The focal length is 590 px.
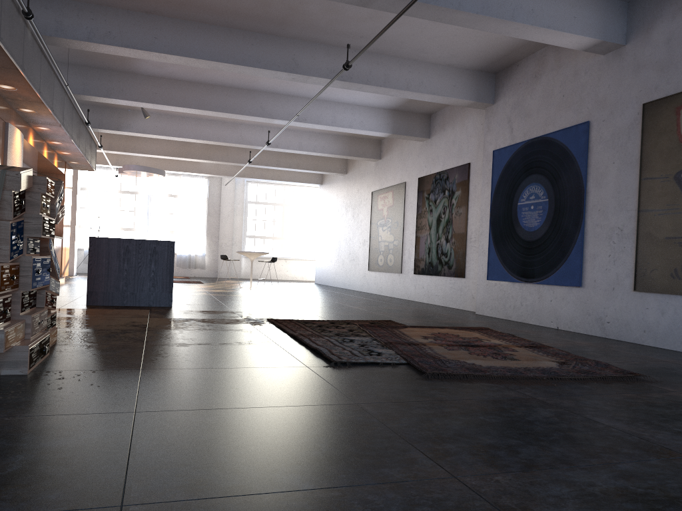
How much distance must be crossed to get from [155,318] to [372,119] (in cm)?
677

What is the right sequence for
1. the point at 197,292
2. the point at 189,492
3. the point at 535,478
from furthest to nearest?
the point at 197,292, the point at 535,478, the point at 189,492

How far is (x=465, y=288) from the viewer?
10.8 meters

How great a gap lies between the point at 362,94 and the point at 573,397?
8726mm

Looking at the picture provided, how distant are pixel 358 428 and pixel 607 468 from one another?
3.42 ft

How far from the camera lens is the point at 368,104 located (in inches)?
468

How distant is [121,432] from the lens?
2448mm

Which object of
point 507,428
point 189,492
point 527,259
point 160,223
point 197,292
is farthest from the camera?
point 160,223

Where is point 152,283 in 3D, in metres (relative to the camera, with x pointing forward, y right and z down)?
(8.50, -3.08, 0.22)

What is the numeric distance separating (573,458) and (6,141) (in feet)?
27.3

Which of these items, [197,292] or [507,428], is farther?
[197,292]

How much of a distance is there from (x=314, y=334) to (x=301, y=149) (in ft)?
30.7

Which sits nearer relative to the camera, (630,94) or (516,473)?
(516,473)

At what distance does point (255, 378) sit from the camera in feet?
12.1

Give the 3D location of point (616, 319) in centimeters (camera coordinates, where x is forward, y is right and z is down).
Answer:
(691, 293, 59)

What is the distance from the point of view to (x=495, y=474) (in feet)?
7.07

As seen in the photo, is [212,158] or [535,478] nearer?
[535,478]

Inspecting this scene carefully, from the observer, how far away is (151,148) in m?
16.1

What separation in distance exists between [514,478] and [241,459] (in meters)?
1.00

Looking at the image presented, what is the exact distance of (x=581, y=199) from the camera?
7559 millimetres

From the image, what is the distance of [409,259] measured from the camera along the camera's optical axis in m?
13.2

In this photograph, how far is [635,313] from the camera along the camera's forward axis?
6640 millimetres

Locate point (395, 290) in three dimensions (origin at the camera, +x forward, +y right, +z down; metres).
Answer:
(13.92, 0.69, 0.52)
